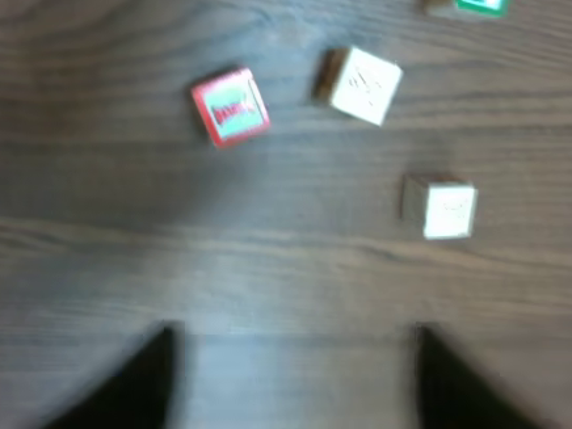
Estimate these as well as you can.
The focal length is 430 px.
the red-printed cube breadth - 1.2in.
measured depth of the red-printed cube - 7.8in.
